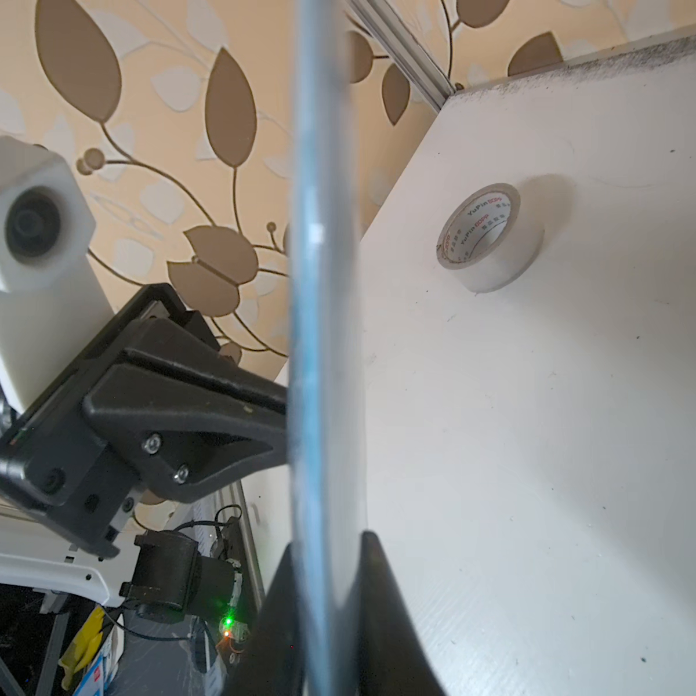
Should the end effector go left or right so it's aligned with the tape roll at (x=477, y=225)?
Right.

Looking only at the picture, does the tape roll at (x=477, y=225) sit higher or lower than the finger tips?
Higher.

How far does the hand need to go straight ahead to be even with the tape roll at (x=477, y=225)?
~38.4 centimetres.

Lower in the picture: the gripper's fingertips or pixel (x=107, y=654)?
Pixel (x=107, y=654).

